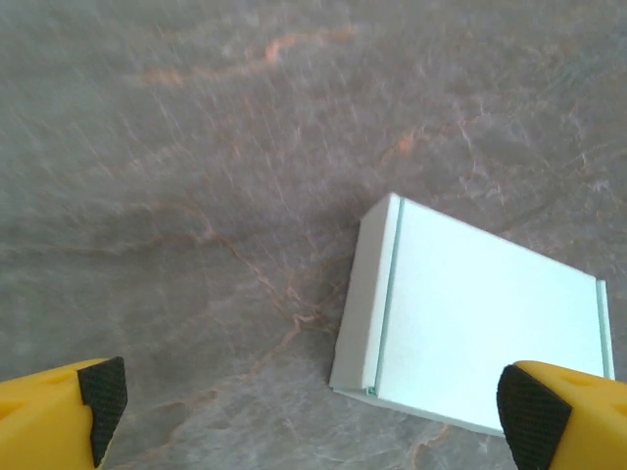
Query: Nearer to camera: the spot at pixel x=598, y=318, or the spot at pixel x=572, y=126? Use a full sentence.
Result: Of the spot at pixel x=572, y=126 and the spot at pixel x=598, y=318, the one nearer the lens is the spot at pixel x=598, y=318.
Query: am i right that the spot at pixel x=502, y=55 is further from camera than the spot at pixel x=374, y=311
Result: yes
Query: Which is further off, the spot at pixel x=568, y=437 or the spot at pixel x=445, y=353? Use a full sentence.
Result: Measured from the camera, the farther of the spot at pixel x=568, y=437 and the spot at pixel x=445, y=353 is the spot at pixel x=445, y=353.
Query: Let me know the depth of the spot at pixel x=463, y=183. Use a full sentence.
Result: From the look of it, the spot at pixel x=463, y=183 is 285 mm from the camera.
